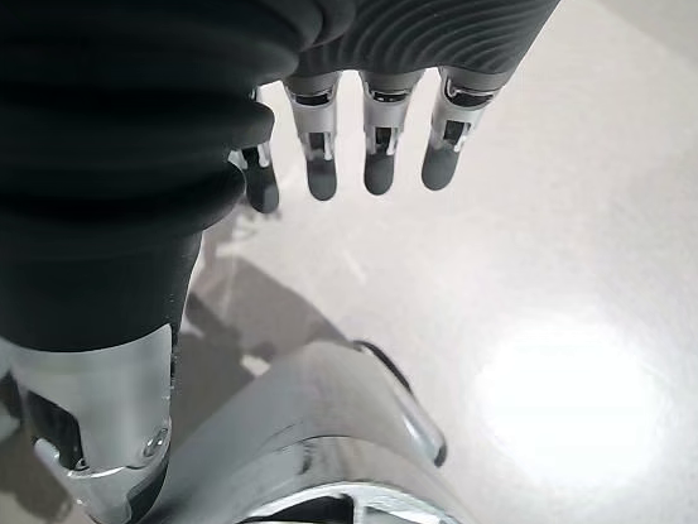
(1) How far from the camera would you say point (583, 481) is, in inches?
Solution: roughly 19.3 in
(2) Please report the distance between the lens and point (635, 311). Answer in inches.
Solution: roughly 19.4 in
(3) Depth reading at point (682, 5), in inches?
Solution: roughly 19.7 in
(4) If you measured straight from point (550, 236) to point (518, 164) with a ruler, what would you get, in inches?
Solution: roughly 4.2 in
